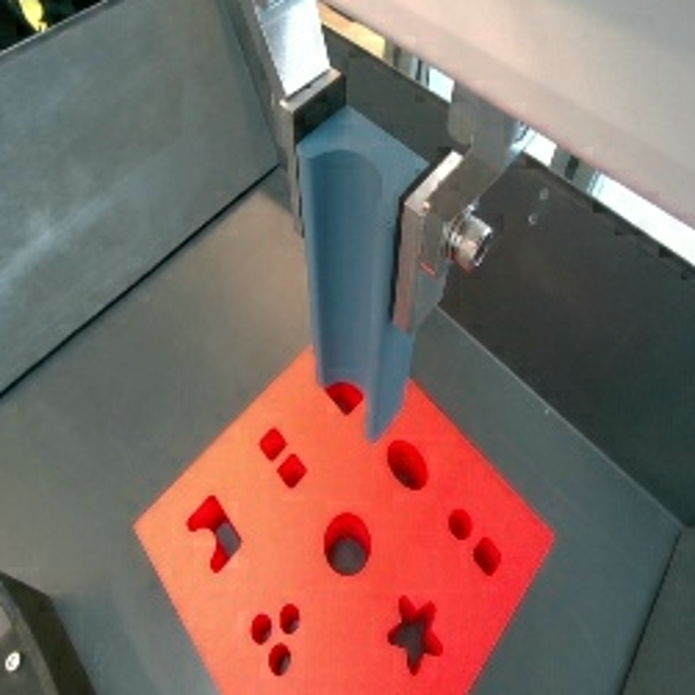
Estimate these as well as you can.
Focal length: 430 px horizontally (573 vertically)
Which one is closer up, the spot at pixel (607, 441) or the spot at pixel (103, 56)?
a. the spot at pixel (103, 56) b. the spot at pixel (607, 441)
Answer:
b
Given the spot at pixel (128, 109) and the spot at pixel (452, 521), return the one farther from the camera.
a. the spot at pixel (128, 109) b. the spot at pixel (452, 521)
Answer:
a
Tell me if the spot at pixel (383, 15) is farther away than the spot at pixel (275, 233).
a. No b. Yes
Answer:
a
Work out how far the spot at pixel (433, 480) is from the camera's viewpoint.
a. 0.346 m b. 0.746 m c. 0.508 m
Answer:
a
How far off is the spot at pixel (275, 233) from the spot at pixel (607, 441)?
a. 0.237 m b. 0.392 m
Answer:
b
